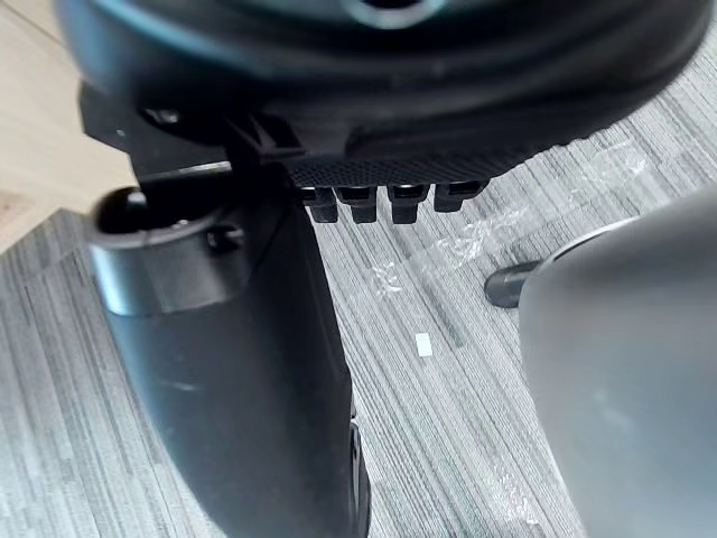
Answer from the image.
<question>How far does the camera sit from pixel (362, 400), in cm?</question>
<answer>About 57.5 cm</answer>
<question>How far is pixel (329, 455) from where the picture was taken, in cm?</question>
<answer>About 6.3 cm</answer>
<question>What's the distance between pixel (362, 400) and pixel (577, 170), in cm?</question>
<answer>About 50.3 cm</answer>
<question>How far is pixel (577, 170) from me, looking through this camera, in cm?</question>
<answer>About 52.1 cm</answer>
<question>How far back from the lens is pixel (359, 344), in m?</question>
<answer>About 0.585 m</answer>
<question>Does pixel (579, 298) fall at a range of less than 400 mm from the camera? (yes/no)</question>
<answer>Yes</answer>
